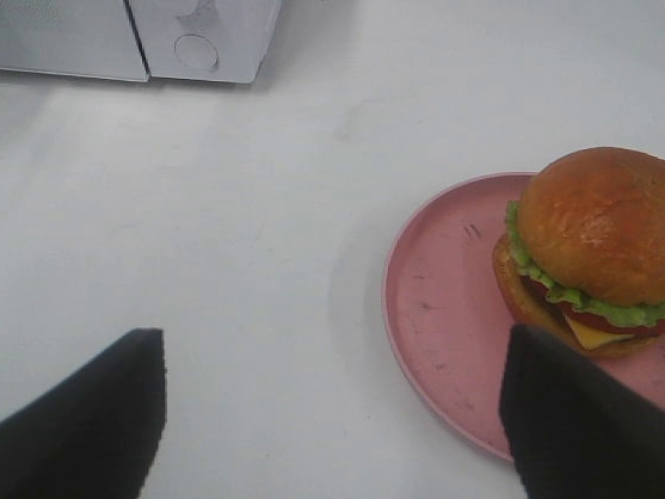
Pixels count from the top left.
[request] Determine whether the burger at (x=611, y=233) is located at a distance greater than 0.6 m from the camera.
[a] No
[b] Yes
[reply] a
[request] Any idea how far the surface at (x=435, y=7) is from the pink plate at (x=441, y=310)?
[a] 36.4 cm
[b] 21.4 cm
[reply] a
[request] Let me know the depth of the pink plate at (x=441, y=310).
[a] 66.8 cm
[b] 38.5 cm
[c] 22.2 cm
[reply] b
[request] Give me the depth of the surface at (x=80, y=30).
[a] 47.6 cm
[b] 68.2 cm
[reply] a
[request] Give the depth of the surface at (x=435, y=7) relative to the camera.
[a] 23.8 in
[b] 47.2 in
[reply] a
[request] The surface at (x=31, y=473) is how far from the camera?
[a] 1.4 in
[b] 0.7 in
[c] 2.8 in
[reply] c
